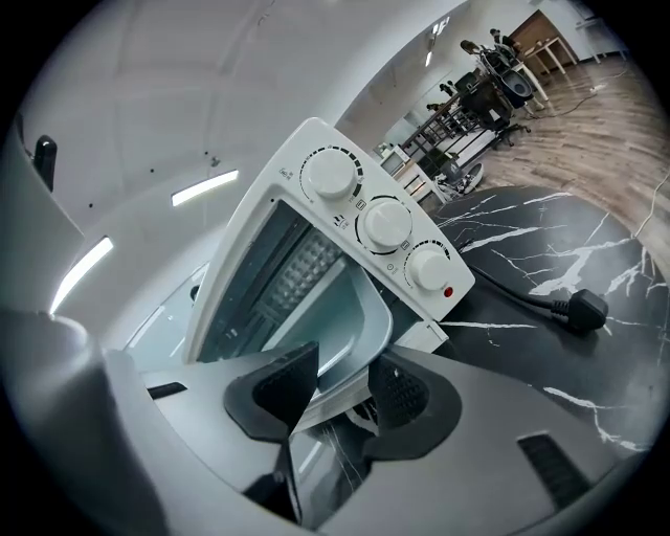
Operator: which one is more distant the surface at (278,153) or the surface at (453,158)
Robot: the surface at (453,158)
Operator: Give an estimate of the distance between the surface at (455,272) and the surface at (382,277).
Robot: 8.3 centimeters
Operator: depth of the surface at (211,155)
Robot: 203.6 centimeters
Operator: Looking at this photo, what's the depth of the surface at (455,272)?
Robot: 14.9 centimeters
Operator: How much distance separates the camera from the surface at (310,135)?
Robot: 10.9 centimeters
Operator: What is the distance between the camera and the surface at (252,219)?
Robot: 13.0 centimeters
